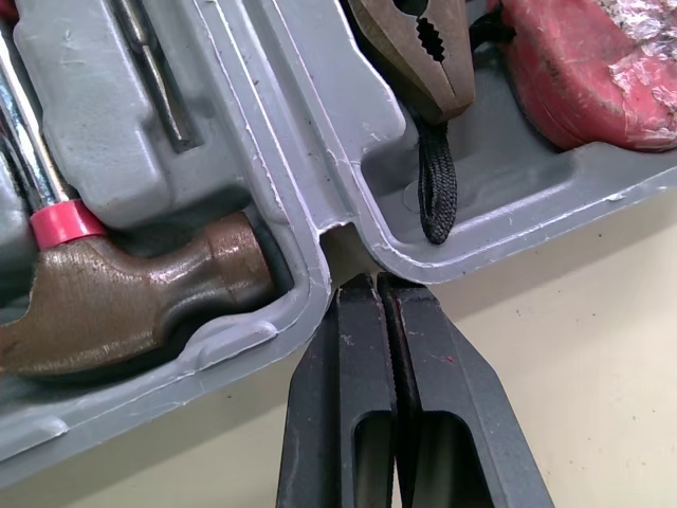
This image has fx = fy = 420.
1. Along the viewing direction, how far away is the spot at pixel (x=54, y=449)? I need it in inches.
3 in.
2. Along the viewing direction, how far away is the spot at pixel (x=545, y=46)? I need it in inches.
3 in.
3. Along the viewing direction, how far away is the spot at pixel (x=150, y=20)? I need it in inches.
4 in.
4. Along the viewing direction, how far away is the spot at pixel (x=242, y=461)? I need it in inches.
4 in.
